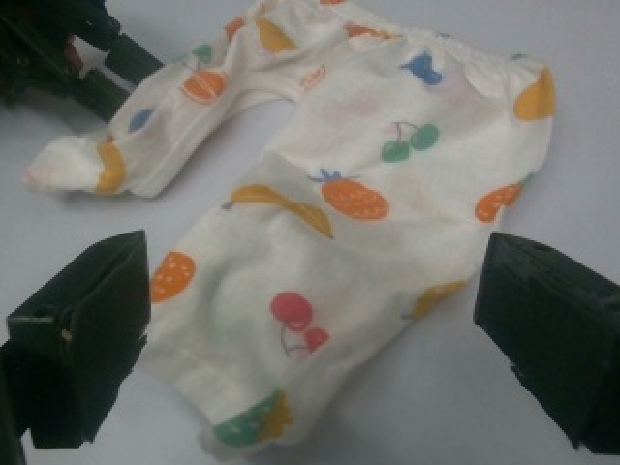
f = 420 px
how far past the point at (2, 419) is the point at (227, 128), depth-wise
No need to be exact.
200 mm
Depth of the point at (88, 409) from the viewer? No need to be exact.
64 mm
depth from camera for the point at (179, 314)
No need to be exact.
158 mm
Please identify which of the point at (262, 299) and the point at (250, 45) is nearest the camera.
the point at (262, 299)
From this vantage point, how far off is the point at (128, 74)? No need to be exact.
260 mm
